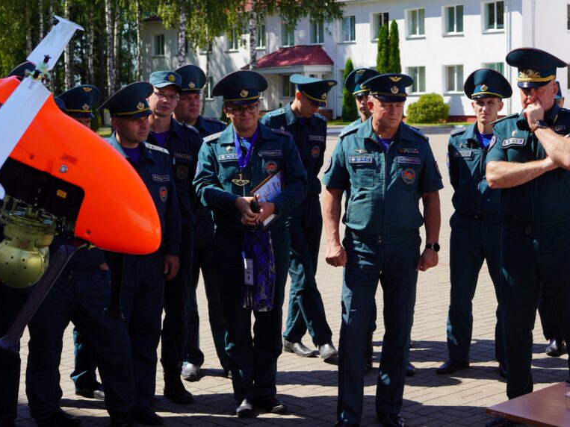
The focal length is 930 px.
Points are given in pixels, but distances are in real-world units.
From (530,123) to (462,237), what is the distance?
1.93m

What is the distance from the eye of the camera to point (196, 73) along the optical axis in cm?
779

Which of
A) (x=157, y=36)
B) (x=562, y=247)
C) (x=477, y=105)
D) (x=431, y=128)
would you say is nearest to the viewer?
(x=562, y=247)

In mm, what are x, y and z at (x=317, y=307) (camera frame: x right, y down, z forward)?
(278, 801, 7866)

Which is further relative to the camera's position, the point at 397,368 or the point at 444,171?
the point at 444,171

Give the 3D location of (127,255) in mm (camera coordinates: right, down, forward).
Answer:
(-1037, 278, 6057)

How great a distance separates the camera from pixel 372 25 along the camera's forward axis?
47597 millimetres

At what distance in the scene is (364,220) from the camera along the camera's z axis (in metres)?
5.96

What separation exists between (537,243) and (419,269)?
2.57 ft

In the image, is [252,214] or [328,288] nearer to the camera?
[252,214]

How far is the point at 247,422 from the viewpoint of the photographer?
6081 millimetres

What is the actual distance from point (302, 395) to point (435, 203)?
1695 mm

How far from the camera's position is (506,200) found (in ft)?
19.4

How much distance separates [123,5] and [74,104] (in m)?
36.7

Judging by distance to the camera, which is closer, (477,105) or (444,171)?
(477,105)

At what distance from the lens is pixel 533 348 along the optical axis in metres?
7.88

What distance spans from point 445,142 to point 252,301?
2498 centimetres

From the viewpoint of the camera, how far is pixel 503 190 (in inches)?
234

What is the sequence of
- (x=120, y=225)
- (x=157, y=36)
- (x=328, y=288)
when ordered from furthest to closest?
(x=157, y=36) → (x=328, y=288) → (x=120, y=225)

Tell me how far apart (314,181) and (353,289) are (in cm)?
246

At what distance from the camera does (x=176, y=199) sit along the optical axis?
6303 mm

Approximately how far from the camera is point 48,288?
3.14m

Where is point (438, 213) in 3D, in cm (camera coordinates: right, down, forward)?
(102, 0, 619)
